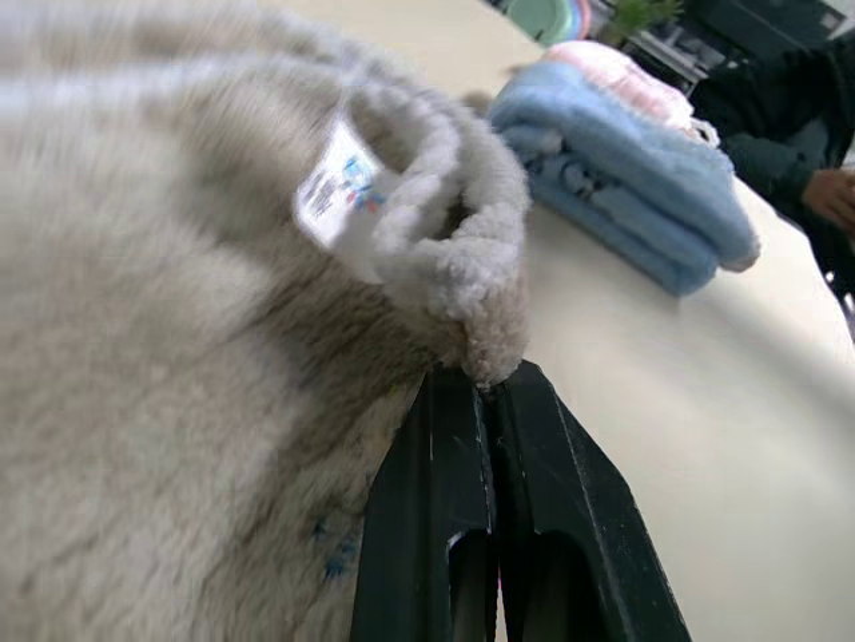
longest dimension the light blue towel
Round it. Estimated 15 centimetres.
what depth is the light blue towel at
Round it. Roughly 26 centimetres from the viewpoint.
